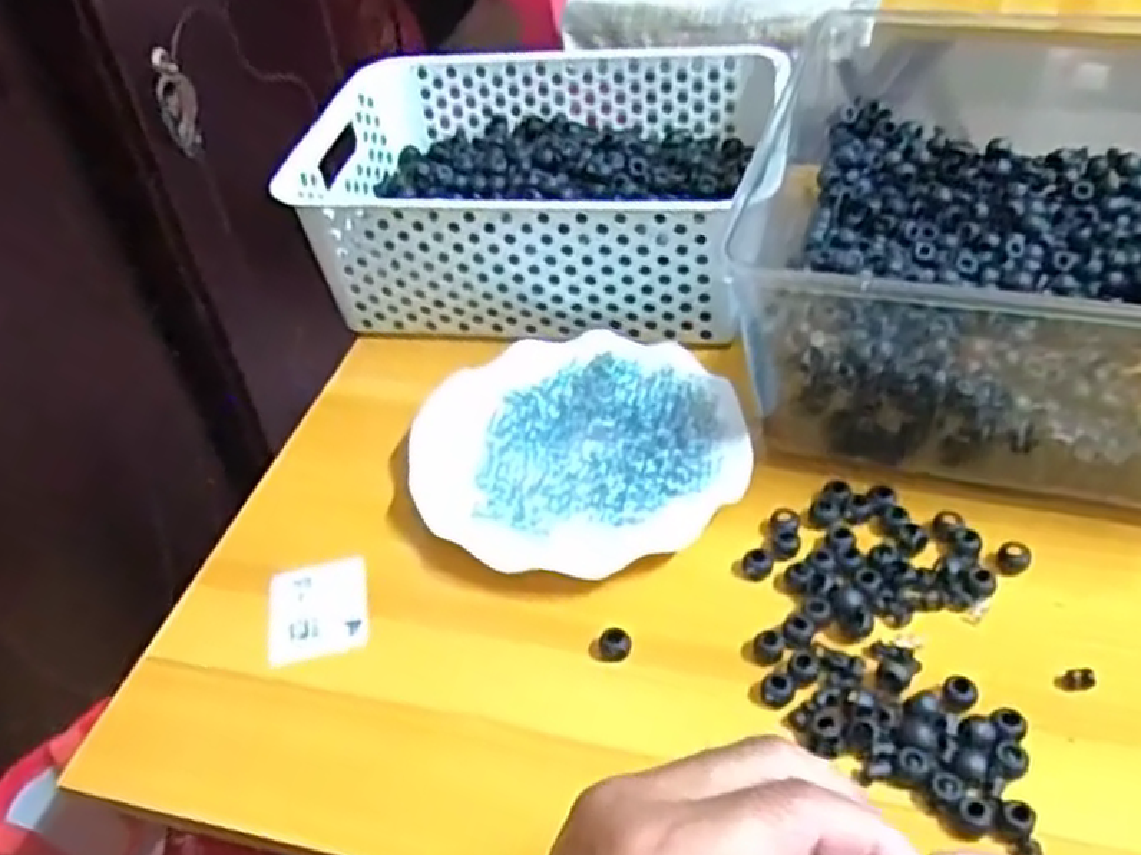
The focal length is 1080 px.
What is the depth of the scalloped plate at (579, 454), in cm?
61.0
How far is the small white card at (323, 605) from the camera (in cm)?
56.8
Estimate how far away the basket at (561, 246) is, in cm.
73.3
